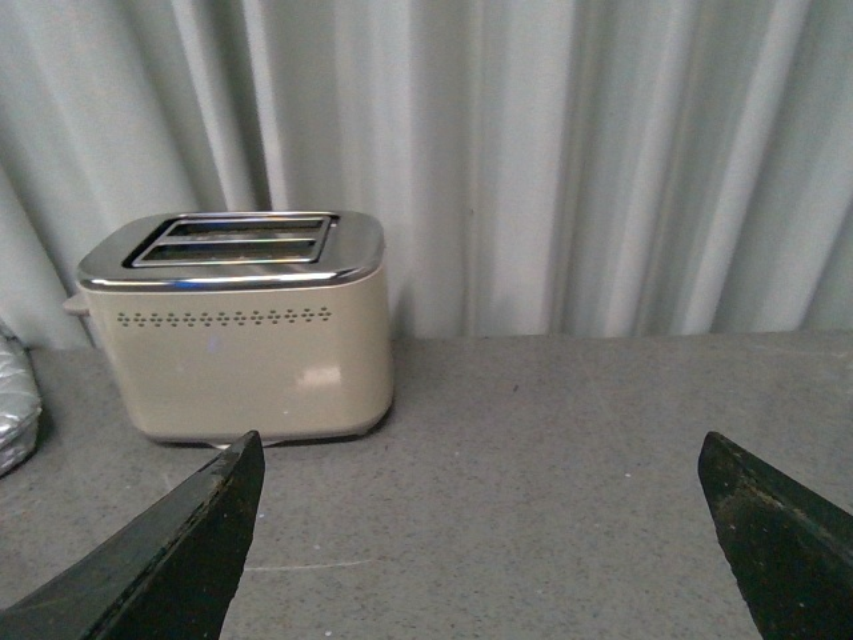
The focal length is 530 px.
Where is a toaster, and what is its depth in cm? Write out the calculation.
Position in the image: (241, 323)
Endpoints: (97, 331), (387, 324)
Apparent size = √((387 - 97)² + (331 - 324)²) = 290 px
Real size ≈ 24.0 cm
Depth = focal length · real size / apparent size = 530 · 24.0 / 290 = 43.9 cm
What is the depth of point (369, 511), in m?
0.438
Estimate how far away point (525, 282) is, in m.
0.649
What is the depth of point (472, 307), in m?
0.715
